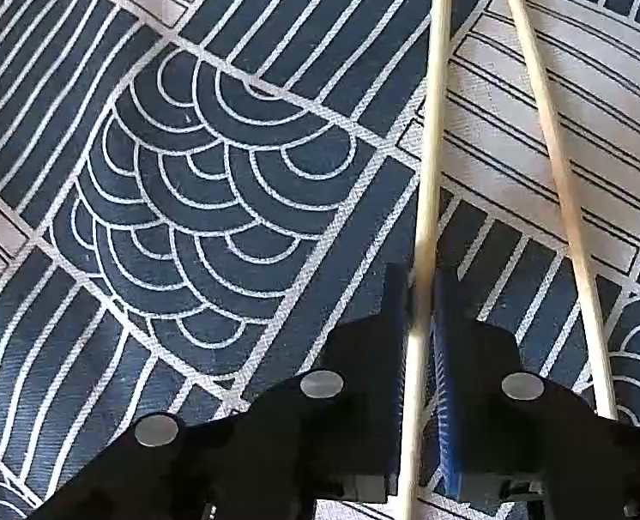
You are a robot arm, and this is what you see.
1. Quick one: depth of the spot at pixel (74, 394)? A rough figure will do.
It's 14 centimetres away.
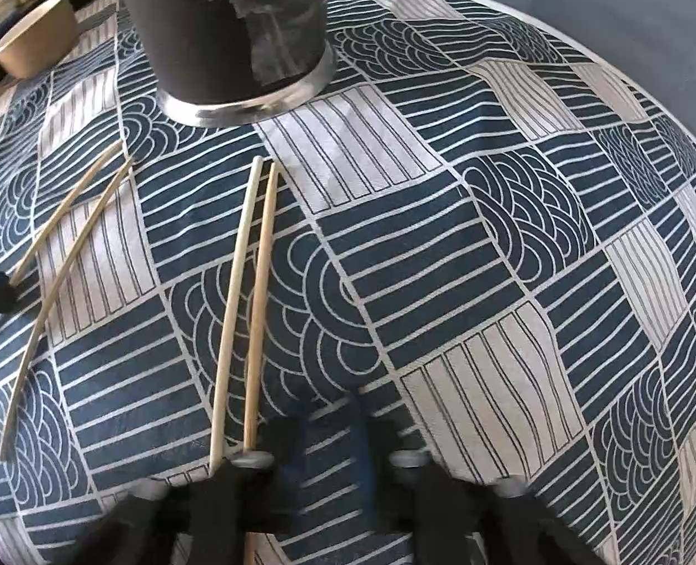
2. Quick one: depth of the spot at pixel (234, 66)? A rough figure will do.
It's 14 centimetres away.
